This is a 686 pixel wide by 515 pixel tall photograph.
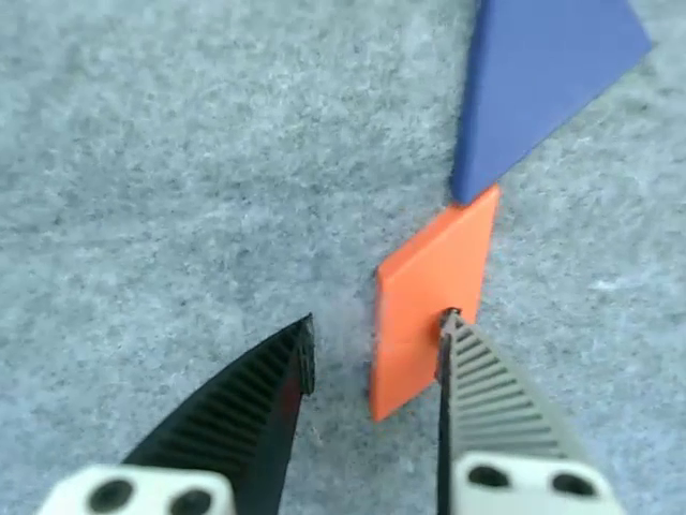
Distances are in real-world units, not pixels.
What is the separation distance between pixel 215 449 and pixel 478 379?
0.053 metres

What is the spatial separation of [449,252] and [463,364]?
1.40 inches

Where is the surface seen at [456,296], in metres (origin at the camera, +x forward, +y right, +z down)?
(0.136, 0.032, 0.011)

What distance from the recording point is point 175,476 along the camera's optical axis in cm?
7.5

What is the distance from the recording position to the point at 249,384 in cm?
10.3

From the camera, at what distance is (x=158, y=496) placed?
7.2 centimetres

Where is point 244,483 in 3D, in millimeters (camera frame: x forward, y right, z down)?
(79, -16, 37)

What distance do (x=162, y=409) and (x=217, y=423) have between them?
7.3 centimetres

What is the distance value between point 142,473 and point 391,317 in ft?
0.255

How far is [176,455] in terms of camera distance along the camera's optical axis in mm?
84

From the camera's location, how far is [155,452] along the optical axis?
84 mm

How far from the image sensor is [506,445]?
8.3 cm

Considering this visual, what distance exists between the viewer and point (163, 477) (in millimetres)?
75

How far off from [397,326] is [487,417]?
0.051 metres

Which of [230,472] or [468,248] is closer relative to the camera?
[230,472]

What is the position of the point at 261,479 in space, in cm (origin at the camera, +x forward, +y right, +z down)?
(8.8, -1.5, 4.0)

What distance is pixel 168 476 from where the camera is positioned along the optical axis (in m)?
0.075

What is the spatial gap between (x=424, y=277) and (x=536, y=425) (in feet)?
0.173

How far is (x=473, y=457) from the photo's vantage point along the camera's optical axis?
0.257 ft
